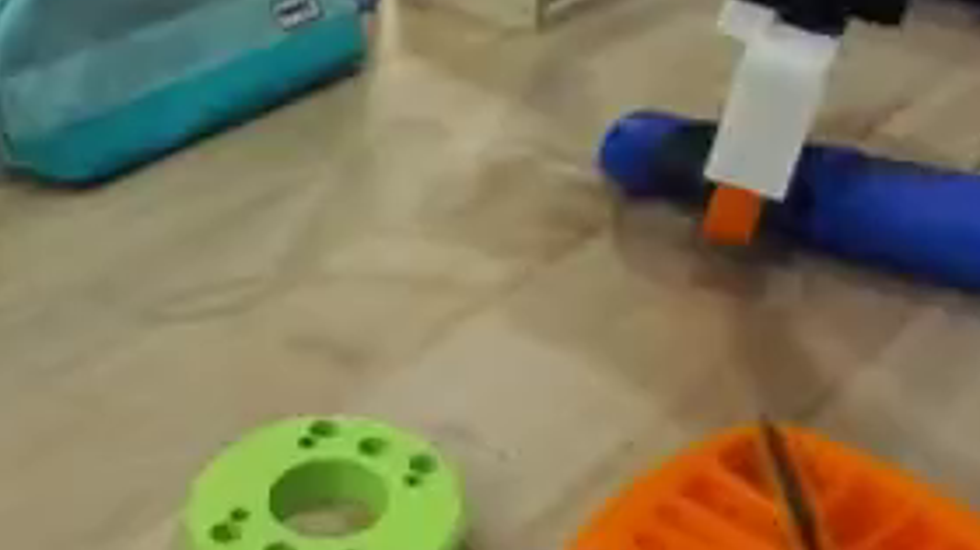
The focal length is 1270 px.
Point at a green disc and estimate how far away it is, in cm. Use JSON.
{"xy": [330, 502], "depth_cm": 42.8}
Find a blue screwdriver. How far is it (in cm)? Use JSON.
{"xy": [960, 229], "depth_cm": 52.6}
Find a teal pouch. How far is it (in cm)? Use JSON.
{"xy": [166, 26], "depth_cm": 63.0}
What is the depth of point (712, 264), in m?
0.563
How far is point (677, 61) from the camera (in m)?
0.742
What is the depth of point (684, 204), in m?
0.605
